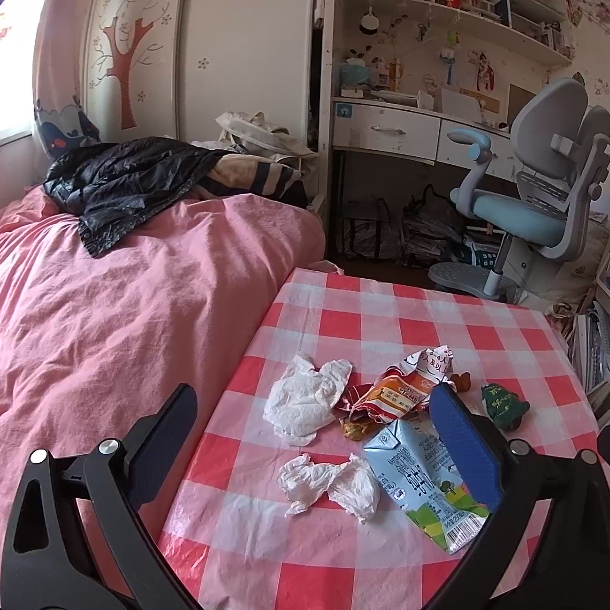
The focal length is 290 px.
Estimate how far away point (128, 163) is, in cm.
63.7
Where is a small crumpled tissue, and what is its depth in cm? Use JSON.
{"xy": [331, 484], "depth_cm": 21.1}
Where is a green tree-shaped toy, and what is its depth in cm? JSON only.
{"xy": [503, 406], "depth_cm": 25.2}
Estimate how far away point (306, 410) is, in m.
0.27
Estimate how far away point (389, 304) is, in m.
0.43
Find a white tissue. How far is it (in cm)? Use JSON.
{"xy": [306, 399], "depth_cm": 27.9}
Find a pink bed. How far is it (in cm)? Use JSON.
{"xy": [78, 329], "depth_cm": 26.1}
